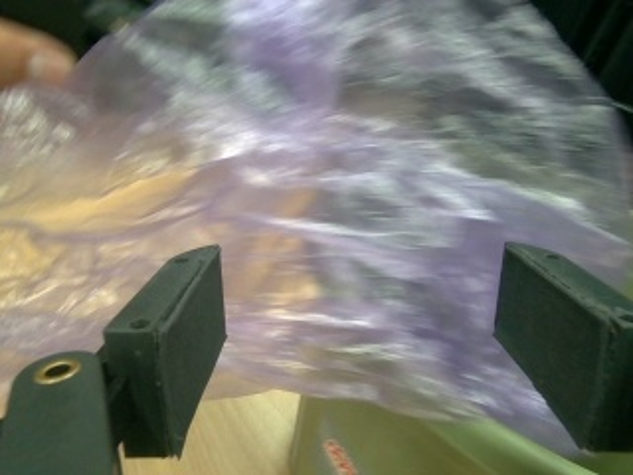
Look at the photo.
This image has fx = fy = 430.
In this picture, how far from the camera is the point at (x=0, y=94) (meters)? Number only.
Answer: 0.182
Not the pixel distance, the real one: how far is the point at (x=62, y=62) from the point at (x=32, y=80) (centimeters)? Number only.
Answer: 1.6
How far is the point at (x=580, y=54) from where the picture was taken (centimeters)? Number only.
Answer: 133.6
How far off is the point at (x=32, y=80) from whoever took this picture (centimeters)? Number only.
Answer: 17.2
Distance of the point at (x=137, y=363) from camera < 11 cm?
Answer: Yes
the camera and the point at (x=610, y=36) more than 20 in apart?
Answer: Yes
